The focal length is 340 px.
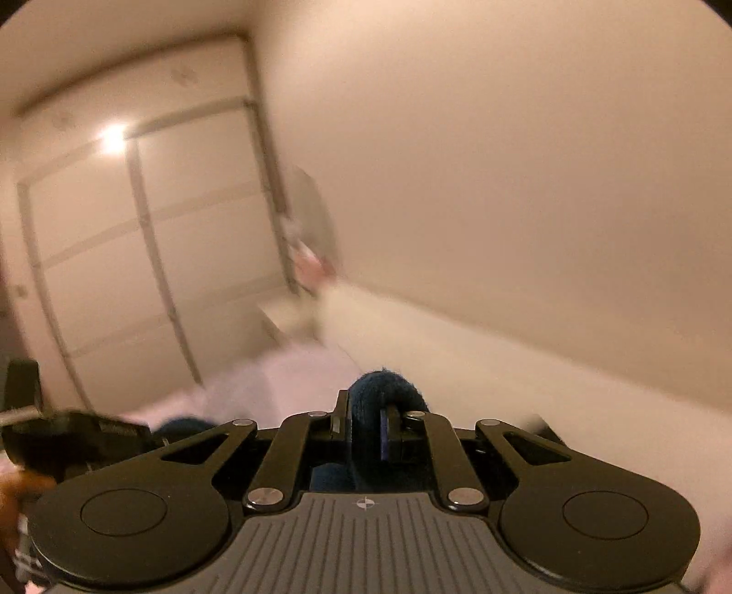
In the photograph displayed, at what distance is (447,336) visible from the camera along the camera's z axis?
0.68m

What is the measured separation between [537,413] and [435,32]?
741 millimetres

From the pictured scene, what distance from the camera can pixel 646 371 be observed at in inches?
14.95

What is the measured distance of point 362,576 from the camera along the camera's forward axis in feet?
0.12

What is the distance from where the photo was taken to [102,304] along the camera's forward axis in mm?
1510

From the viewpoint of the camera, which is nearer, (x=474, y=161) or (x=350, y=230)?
(x=474, y=161)

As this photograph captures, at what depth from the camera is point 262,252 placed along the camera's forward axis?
6.062ft

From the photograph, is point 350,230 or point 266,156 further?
point 266,156

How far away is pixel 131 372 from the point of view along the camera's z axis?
160.9 centimetres

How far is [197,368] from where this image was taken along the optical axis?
1.76 metres

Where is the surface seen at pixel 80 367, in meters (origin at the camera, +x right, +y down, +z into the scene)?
(-1.670, 0.300, 1.470)

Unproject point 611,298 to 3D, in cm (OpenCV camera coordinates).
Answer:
(37.7, -2.8, 42.0)

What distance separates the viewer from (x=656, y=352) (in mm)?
362

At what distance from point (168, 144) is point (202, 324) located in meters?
1.09

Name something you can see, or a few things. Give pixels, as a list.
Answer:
- blue fleece (382, 389)

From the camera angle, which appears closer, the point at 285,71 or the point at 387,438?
the point at 387,438

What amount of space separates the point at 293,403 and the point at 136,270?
4.677 ft

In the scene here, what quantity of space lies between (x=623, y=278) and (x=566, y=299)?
0.392ft
